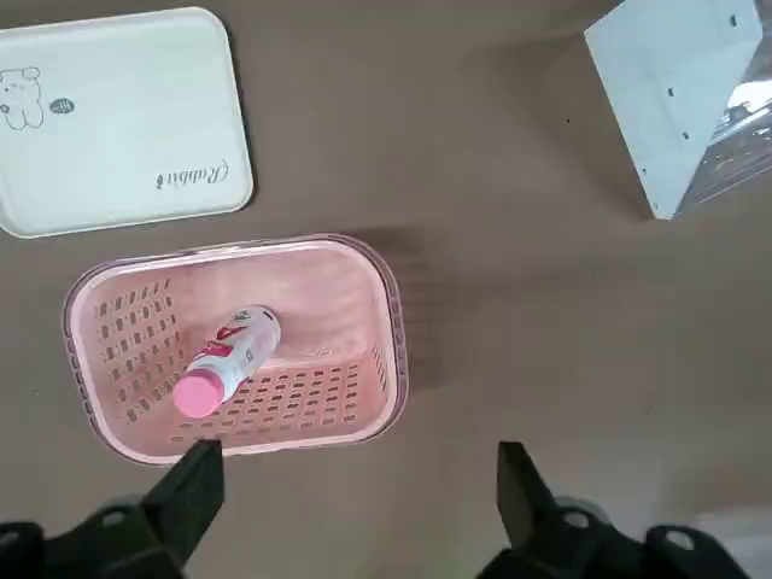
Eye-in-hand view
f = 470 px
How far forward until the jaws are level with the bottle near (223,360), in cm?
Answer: 26.4
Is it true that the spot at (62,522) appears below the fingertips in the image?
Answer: yes
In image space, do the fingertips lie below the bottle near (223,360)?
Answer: yes
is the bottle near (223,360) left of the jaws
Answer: yes
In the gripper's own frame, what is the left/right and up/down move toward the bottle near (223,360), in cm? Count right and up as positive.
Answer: (-14.6, -4.2)
